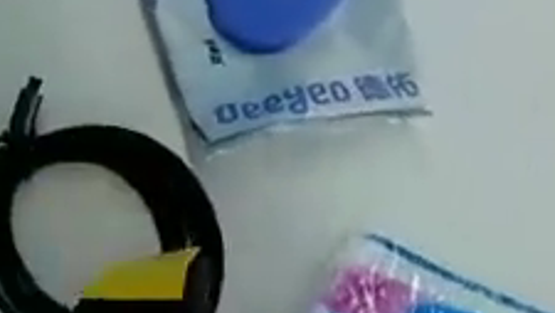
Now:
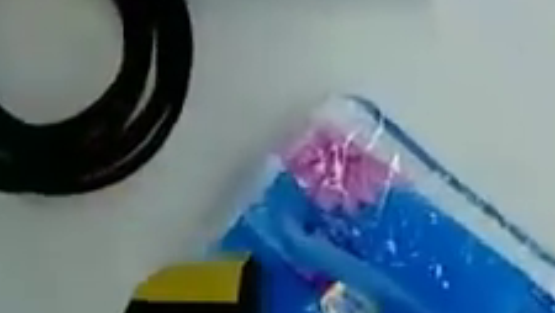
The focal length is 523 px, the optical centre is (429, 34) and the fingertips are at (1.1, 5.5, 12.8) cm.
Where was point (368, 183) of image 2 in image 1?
[397, 304]
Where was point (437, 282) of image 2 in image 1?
out of view
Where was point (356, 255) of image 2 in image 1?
out of view
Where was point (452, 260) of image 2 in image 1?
out of view
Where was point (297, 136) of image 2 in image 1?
[330, 281]
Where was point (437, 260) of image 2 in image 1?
out of view
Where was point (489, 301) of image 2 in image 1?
out of view
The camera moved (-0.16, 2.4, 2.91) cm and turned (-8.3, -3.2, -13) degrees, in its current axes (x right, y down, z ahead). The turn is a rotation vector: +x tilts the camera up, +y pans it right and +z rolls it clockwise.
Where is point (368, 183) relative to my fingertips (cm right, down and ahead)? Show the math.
In image 1: (397, 304)
Lens distortion: too large to triangulate
Estimated depth ≈ 16.9 cm
Right of the camera ≈ -2.0 cm
Down from the camera ≈ 5.0 cm
From the fingertips = (right, down, depth) - fingertips = (-2.0, 5.0, 16.9) - (1.1, 5.5, 12.8) = (-3.1, -0.5, 4.1) cm
Between the fingers? no
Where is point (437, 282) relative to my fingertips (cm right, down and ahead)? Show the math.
In image 1: out of view, so can't triangulate
Estimated depth ≈ 15.4 cm
Right of the camera ≈ 0.3 cm
Down from the camera ≈ 8.0 cm
From the fingertips = (right, down, depth) - fingertips = (0.3, 8.0, 15.4) - (1.1, 5.5, 12.8) = (-0.8, 2.5, 2.6) cm
Between the fingers? no
